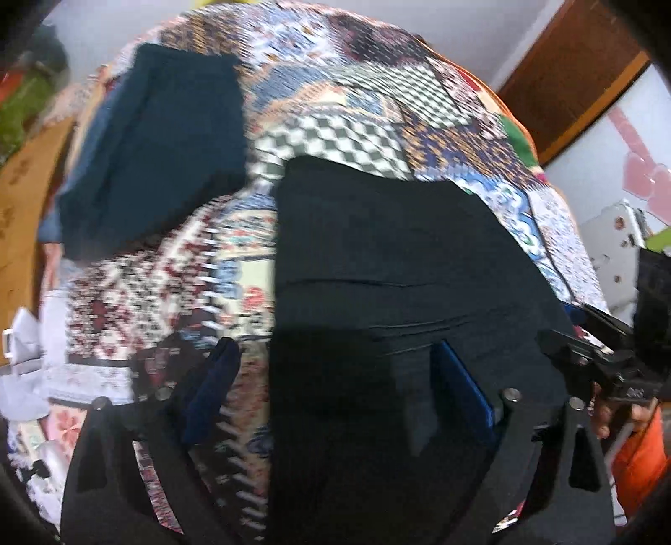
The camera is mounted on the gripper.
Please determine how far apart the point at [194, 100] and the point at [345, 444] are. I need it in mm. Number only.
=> 387
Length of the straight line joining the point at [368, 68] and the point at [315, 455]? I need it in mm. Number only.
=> 537
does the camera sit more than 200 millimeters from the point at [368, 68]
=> yes
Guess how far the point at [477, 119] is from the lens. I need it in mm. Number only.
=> 353
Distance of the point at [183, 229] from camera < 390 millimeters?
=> yes
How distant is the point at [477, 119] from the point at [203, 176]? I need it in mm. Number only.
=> 445
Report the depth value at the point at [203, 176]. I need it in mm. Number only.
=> 205
